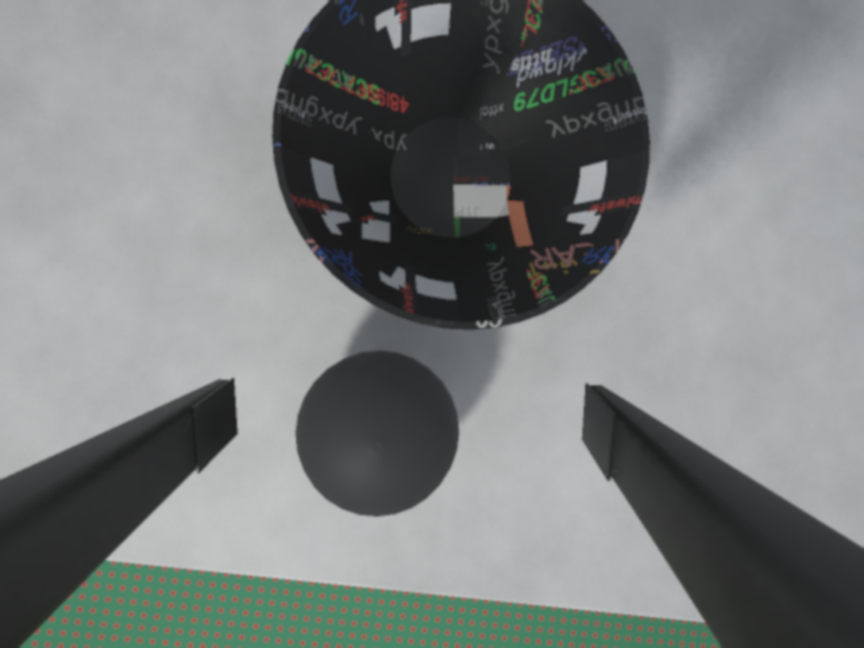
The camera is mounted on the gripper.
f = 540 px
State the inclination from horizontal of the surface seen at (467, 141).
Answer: Roughly 0 degrees
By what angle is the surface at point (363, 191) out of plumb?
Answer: Roughly 42 degrees
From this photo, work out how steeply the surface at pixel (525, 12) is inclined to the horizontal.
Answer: Roughly 51 degrees
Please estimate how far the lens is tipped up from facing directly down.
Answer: Roughly 5 degrees
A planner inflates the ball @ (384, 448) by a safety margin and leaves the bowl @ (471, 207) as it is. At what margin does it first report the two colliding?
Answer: Roughly 1.7 cm
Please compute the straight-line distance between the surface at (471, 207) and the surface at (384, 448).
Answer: Roughly 12.8 cm
